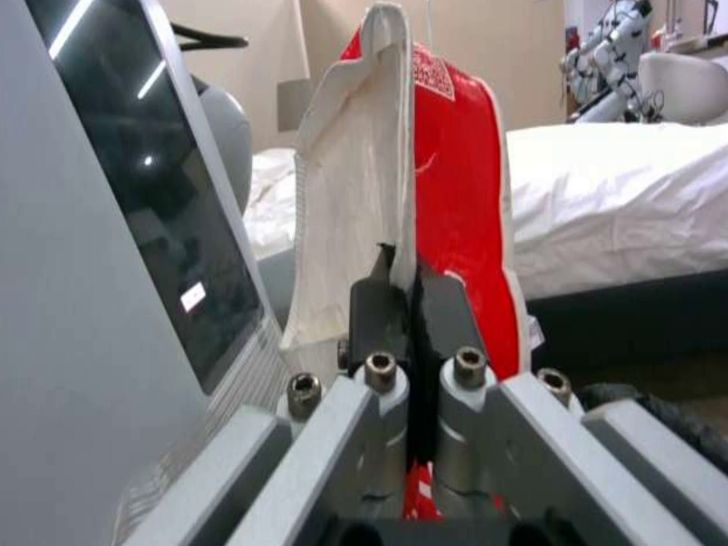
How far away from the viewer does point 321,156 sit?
183 millimetres

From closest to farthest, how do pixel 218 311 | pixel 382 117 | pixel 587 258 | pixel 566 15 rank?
pixel 382 117 < pixel 218 311 < pixel 587 258 < pixel 566 15

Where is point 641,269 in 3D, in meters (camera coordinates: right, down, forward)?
(0.626, -0.006, 0.847)

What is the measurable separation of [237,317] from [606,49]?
2.951 meters

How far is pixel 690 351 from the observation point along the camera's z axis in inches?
34.79

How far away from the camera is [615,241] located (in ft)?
2.742

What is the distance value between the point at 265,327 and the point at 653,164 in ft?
3.123

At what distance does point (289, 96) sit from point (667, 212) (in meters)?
2.111

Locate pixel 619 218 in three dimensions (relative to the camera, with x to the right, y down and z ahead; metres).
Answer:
(0.555, -0.090, 0.819)

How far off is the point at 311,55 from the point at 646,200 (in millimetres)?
3340

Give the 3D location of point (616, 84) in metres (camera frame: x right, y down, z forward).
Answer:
(1.625, -0.910, 2.416)

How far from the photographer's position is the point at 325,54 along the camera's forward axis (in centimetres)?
356.0

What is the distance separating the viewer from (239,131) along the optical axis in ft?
1.175

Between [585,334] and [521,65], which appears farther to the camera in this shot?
[521,65]

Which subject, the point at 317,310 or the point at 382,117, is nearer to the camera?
the point at 382,117

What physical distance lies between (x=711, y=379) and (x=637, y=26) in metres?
1.992

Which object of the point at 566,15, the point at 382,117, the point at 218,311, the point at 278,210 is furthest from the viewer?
the point at 566,15

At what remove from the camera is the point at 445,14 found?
10.741 feet

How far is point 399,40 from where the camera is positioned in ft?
0.467

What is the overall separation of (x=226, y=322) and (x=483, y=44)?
3.543m

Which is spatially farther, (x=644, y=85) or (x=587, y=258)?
(x=644, y=85)

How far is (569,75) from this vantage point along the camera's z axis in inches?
110.94

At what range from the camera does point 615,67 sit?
240.1 cm
